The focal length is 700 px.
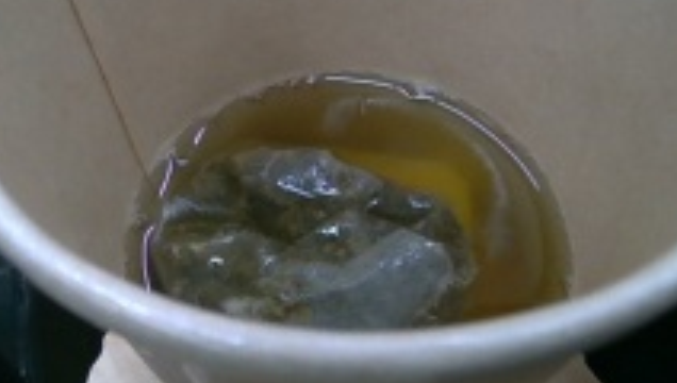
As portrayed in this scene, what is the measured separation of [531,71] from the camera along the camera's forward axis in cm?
10.1

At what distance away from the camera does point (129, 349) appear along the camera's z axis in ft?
0.39

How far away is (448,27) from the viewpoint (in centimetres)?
10.8

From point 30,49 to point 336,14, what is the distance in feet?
0.17

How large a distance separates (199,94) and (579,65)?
59mm

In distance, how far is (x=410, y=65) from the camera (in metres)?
0.12

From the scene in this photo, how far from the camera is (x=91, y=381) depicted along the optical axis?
0.411 ft

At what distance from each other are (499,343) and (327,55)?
84mm

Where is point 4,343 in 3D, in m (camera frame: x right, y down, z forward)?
(-0.033, 0.015, 0.068)

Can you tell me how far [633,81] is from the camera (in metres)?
0.09

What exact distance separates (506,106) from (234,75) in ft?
0.15

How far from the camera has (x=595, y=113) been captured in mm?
93

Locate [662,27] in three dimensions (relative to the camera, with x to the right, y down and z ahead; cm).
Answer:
(3.6, -1.9, 8.1)

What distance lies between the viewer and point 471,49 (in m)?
0.11

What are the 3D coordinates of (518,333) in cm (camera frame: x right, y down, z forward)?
(1.1, 0.9, 4.7)

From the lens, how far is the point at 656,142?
8.3 centimetres
